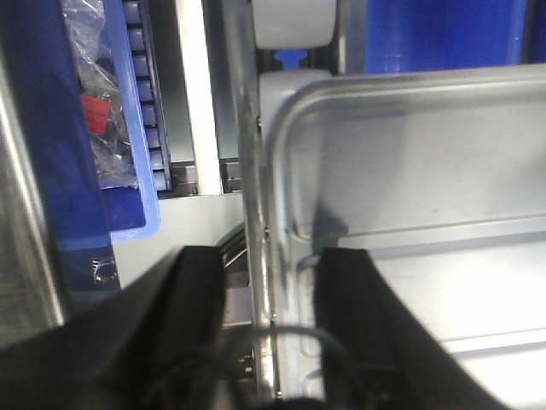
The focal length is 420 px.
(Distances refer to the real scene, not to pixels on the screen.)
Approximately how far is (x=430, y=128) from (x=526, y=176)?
0.114 ft

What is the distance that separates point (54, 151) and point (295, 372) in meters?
0.10

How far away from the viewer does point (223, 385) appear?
7.4cm

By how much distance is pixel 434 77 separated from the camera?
0.351ft

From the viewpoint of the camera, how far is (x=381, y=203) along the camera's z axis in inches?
4.67

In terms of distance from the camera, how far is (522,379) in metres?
0.14

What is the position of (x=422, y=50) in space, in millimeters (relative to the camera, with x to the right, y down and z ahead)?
(259, -220, 688)

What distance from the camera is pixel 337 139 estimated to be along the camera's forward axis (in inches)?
4.32

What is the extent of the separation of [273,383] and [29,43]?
0.13 meters

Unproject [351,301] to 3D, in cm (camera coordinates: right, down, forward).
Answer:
(1.9, 2.4, 8.9)

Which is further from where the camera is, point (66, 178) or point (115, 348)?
point (66, 178)

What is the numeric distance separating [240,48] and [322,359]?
94 mm

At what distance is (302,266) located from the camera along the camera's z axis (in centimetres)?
12.0

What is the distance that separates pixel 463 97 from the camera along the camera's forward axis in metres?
0.11

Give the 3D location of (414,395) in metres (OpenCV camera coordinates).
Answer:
(0.023, 0.031, 0.063)

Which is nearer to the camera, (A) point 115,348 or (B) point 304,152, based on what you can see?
(A) point 115,348

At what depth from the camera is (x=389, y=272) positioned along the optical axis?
12.9 cm

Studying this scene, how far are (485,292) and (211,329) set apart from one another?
0.301ft

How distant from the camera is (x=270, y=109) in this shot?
0.12 meters

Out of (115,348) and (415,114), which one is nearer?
(115,348)

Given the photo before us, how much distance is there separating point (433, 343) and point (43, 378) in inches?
2.52
